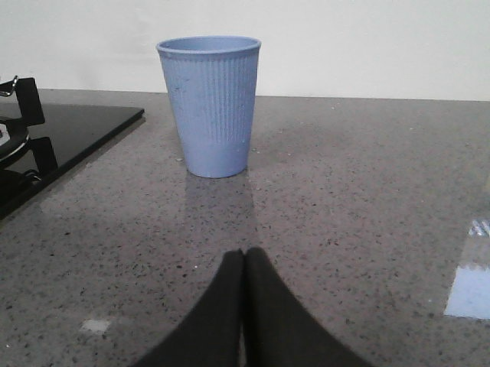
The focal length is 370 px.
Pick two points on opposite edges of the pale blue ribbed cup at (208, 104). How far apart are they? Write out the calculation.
Real size ~ 12.4 cm
Edge pixels: (208, 36), (208, 177)
Apparent size = 177 - 36 = 141 px
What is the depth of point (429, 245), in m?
0.24
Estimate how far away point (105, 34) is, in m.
0.56
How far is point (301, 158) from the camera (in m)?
0.36
